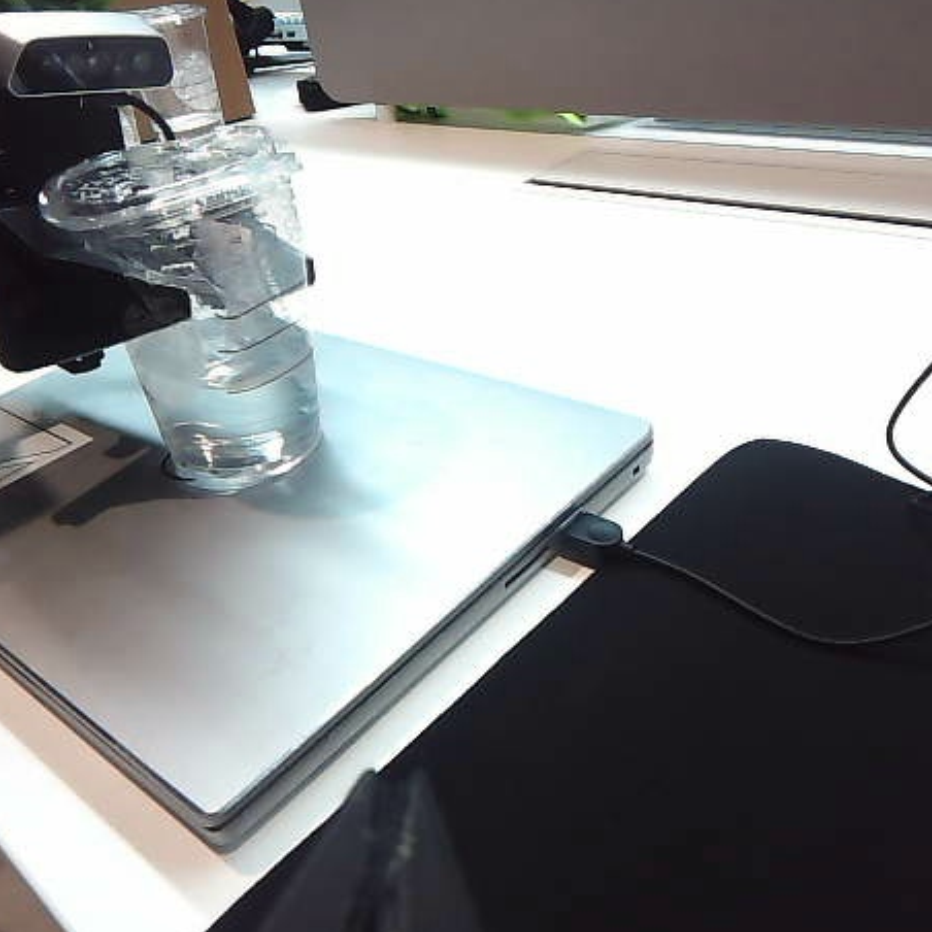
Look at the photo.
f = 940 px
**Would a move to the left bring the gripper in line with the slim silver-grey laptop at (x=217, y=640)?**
Yes

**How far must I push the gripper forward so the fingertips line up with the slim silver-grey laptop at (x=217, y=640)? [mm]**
164 millimeters

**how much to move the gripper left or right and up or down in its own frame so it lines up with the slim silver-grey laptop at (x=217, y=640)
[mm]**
Left by 81 millimeters, then down by 132 millimeters

